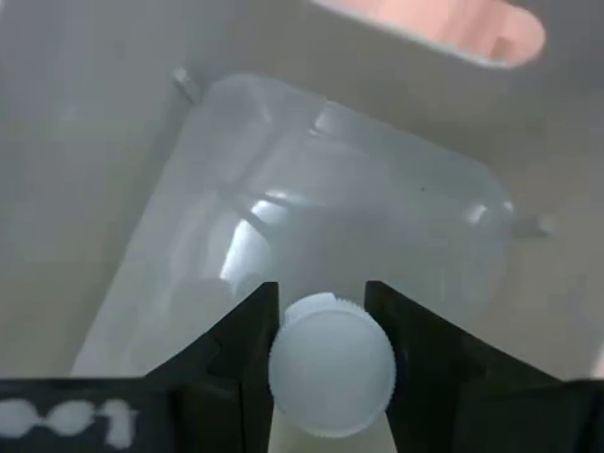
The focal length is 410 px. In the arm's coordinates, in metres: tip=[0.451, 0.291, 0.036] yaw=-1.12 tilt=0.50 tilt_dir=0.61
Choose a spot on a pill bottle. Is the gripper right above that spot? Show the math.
Pill bottle: pixel (331, 365)
Where the gripper would land: (327, 301)
Error right in the image ≈ 0.001 m
Error up in the image ≈ -0.011 m
Image right, in the arm's axes = (cos(yaw), sin(yaw)) = (cos(-1.12), sin(-1.12)) = (0.436, -0.900)
Image up, in the arm's axes = (-sin(yaw), cos(yaw)) = (0.900, 0.436)
Move = error right × image right + error up × image up = 0.001 × (0.436, -0.900) + (-0.011) × (0.900, 0.436) = (-0.009, -0.006) m
Goal = tip + move = (0.451, 0.291) + (-0.009, -0.006) = (0.442, 0.285) m
Length of the move = √((-0.009)² + (-0.006)²) = 0.011 m
Lined up (within 0.02 m)? 0.011 < 0.02, so yes
